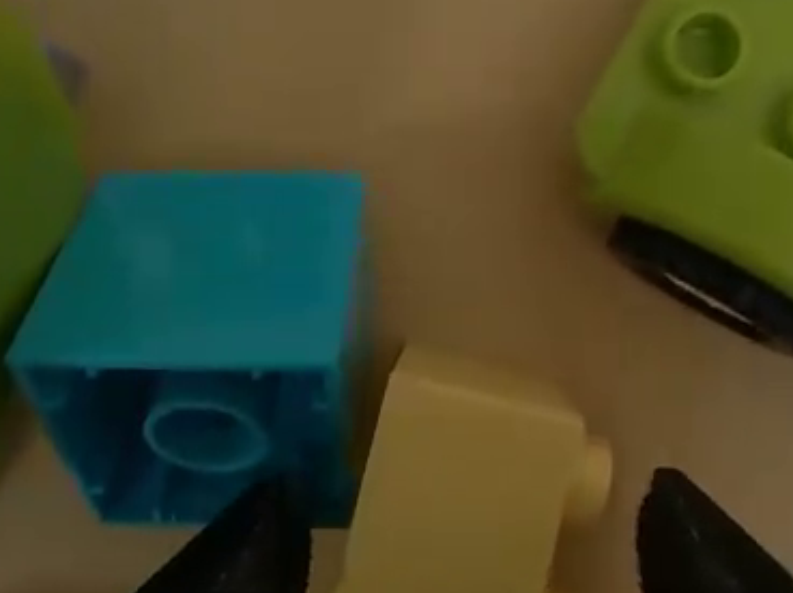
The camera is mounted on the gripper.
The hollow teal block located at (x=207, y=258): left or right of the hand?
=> Left
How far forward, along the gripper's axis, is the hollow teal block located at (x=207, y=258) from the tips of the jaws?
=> 0.4 inches
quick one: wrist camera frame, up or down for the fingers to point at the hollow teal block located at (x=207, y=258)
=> Up
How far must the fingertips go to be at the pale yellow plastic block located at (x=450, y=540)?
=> 0.6 inches
